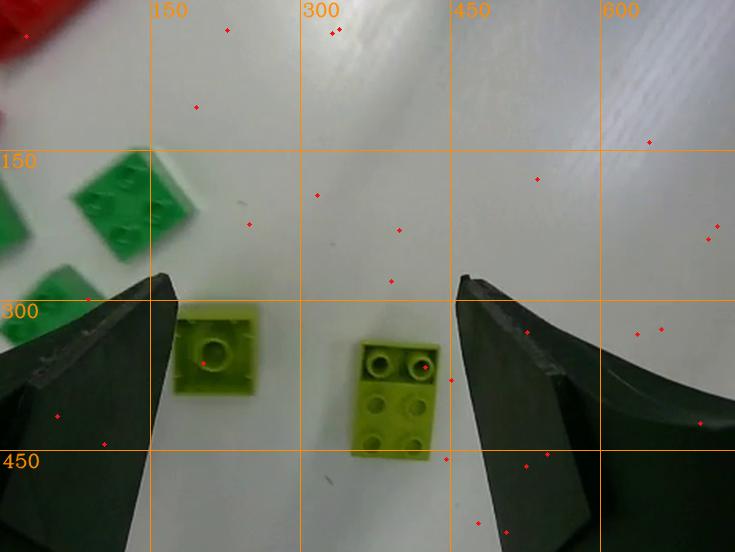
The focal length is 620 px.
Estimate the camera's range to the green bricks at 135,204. 230mm
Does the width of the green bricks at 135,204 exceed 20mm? yes
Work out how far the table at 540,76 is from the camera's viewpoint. 246mm
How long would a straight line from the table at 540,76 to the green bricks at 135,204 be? 165mm
